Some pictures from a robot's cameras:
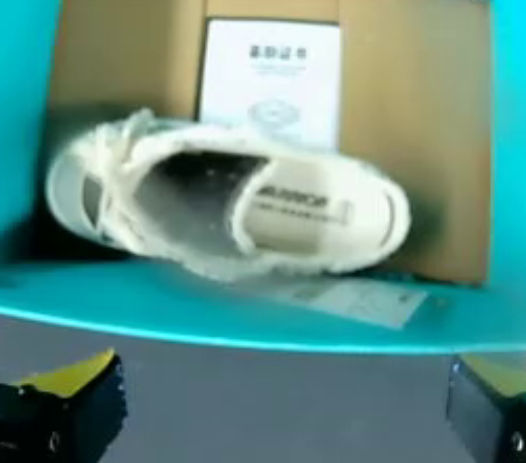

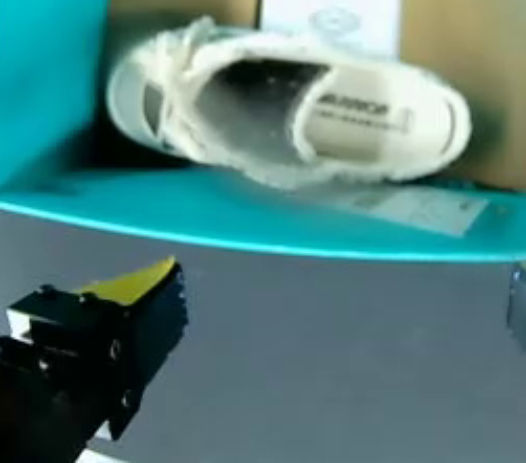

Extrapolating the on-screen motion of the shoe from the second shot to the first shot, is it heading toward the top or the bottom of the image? The bottom.
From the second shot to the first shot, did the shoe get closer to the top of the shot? No.
